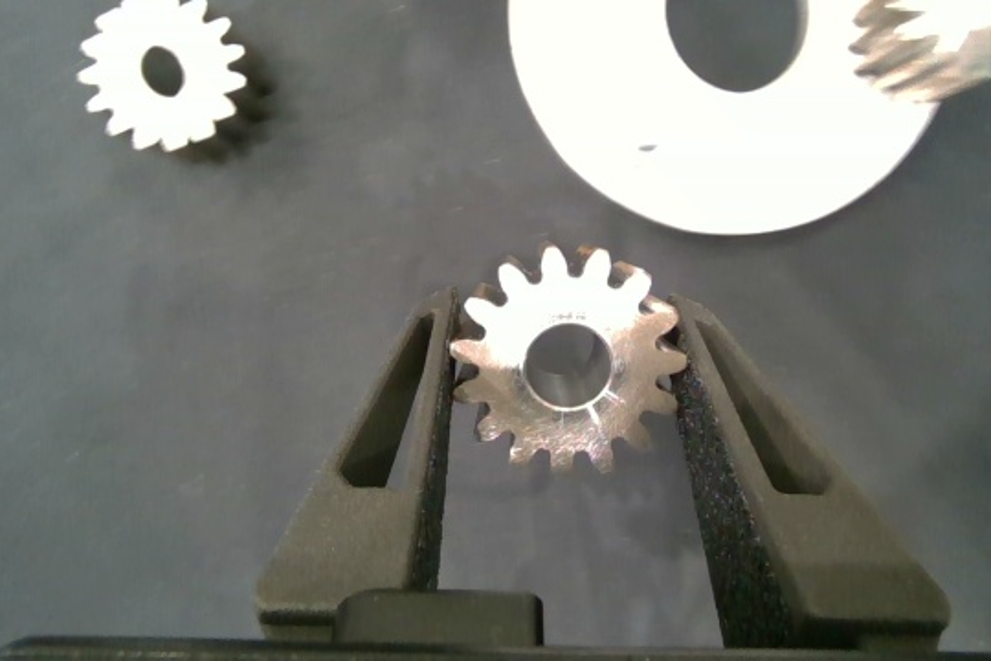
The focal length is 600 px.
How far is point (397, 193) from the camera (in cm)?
19.0
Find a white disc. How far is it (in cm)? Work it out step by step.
Location: (729, 136)
Edges: (536, 117), (931, 117)
Size in pixels = 931 - 536 = 395 px
Real size ≈ 12.4 cm
Distance from the camera = focal length · real size / size in pixels = 600 · 12.4 / 395 = 18.8 cm
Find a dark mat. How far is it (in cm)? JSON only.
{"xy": [199, 331], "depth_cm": 19.0}
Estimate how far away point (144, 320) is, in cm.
18.9
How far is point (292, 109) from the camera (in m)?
0.19
